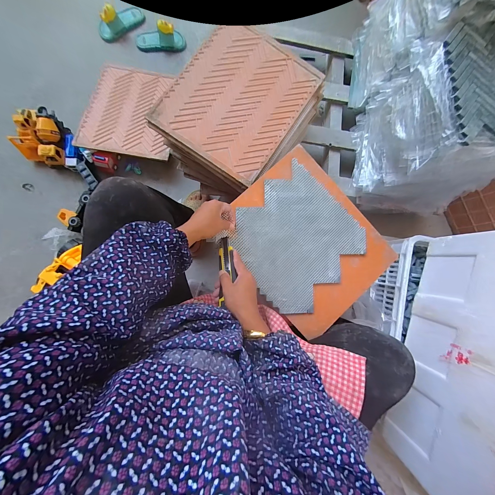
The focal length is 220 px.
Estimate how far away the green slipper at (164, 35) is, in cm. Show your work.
Opposite edges: (136, 40), (185, 40)
Actual size parallel to the image plane ≈ 15.9 cm
Size in the image = 185 − 136 = 49 px
Depth = focal length × actual size / size in the image = 220 × 15.9 / 49 = 71.4 cm
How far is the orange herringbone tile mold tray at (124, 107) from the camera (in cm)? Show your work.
Opposite edges: (74, 137), (170, 152)
Actual size parallel to the image plane ≈ 30.2 cm
Size in the image = √((170 − 74)² + (152 − 137)²) = 97 px
Depth = focal length × actual size / size in the image = 220 × 30.2 / 97 = 68.5 cm
